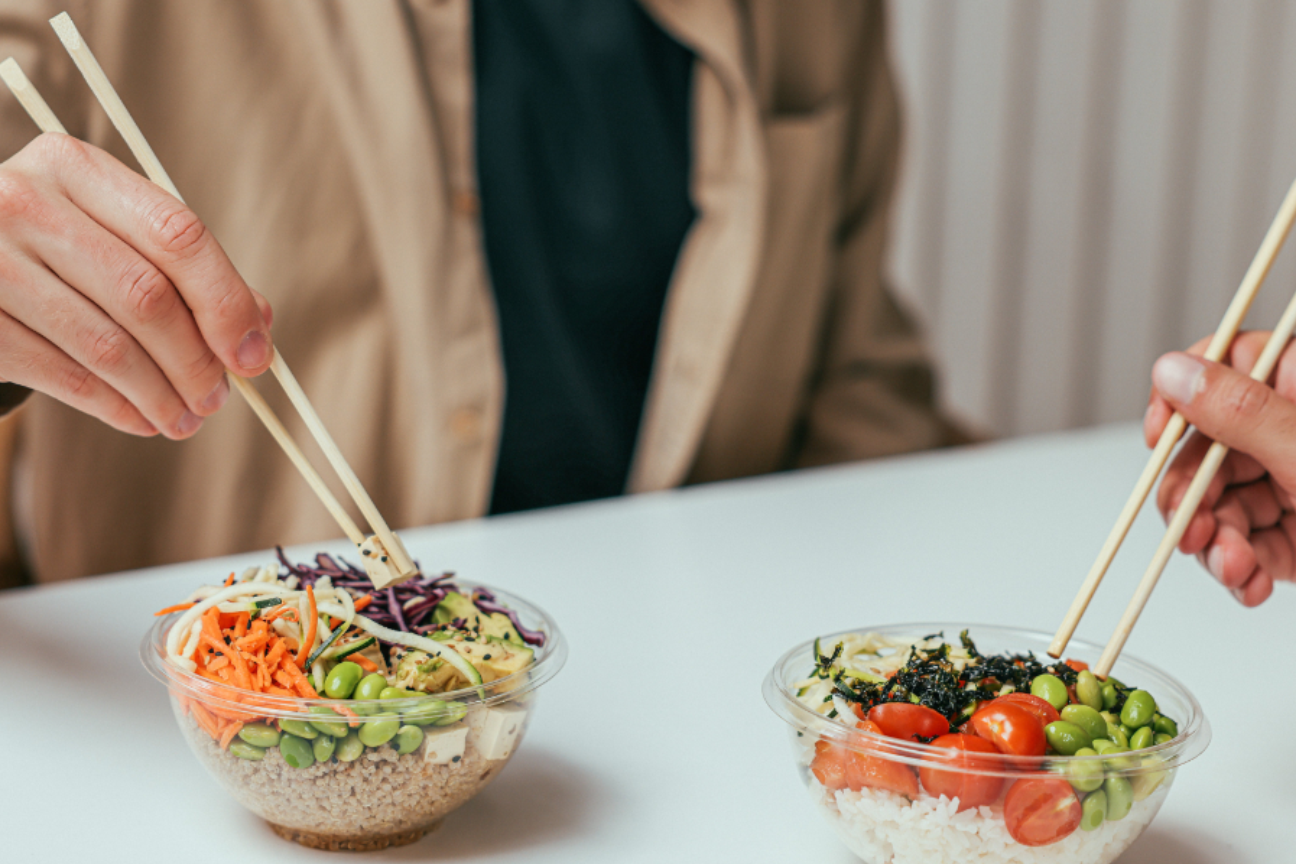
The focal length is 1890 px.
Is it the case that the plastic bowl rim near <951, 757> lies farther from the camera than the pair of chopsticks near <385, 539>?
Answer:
no
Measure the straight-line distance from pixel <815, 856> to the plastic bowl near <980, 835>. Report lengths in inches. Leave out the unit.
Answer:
3.4
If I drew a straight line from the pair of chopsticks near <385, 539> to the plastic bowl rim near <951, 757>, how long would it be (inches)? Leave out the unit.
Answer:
8.8
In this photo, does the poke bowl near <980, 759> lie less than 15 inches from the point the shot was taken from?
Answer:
no
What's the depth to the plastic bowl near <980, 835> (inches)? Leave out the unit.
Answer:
24.4
